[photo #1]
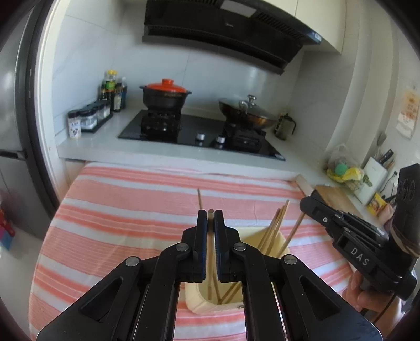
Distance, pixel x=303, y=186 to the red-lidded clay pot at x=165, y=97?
Roughly 708 mm

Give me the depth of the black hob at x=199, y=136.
Roughly 643 mm

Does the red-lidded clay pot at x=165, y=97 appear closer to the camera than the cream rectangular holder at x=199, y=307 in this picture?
Nope

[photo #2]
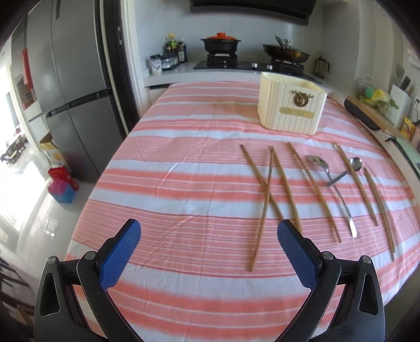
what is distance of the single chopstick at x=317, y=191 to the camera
Roughly 233 mm

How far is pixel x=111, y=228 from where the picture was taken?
Roughly 198 mm

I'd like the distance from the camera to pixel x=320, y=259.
Roughly 60 mm

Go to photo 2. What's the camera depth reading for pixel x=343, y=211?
Roughly 200 mm

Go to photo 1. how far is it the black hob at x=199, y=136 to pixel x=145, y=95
Roughly 313 mm

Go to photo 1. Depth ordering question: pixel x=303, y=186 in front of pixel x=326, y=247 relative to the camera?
Nope

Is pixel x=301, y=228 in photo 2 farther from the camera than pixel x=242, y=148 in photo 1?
Nope

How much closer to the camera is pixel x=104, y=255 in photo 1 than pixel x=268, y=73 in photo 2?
117 mm

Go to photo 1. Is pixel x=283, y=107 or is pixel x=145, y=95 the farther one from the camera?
Pixel x=283, y=107

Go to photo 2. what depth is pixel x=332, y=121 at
Roughly 418 mm

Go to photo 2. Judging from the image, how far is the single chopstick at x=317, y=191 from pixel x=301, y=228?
Roughly 85 mm

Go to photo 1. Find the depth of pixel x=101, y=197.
Roughly 363 mm

